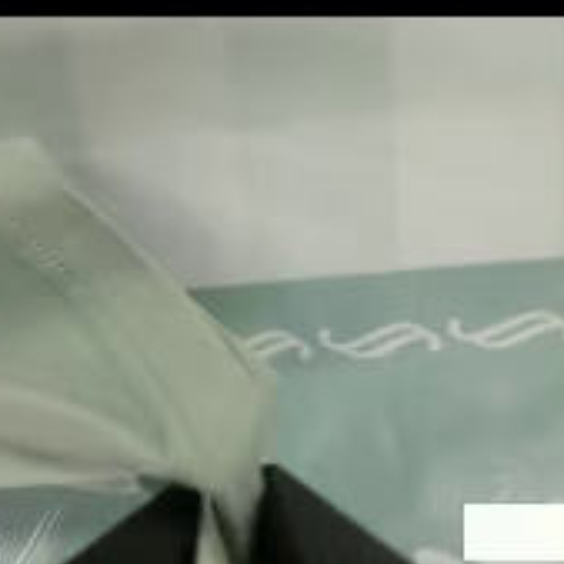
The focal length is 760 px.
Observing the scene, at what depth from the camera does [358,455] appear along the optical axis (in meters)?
0.234

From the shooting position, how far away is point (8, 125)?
210 millimetres

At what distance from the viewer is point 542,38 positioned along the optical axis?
0.195m

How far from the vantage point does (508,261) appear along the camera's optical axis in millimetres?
213

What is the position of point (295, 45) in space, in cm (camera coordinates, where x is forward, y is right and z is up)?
(20.0, 0.3, 6.0)

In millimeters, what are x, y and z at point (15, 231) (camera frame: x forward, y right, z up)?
(210, -74, 14)

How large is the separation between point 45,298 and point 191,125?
0.064m

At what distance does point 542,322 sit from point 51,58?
0.496 feet

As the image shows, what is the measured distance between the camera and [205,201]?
8.43 inches

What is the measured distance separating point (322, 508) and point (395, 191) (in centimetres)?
9.0

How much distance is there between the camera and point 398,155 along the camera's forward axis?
20.7 cm

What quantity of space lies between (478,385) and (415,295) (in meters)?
0.033

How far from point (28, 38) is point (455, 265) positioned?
129mm

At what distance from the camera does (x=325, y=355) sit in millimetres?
226

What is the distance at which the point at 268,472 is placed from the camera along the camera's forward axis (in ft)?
0.624

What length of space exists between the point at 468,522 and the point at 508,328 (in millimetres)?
64

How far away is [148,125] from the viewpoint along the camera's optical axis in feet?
0.682

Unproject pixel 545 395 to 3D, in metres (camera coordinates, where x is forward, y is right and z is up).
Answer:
(0.224, 0.075, -0.033)
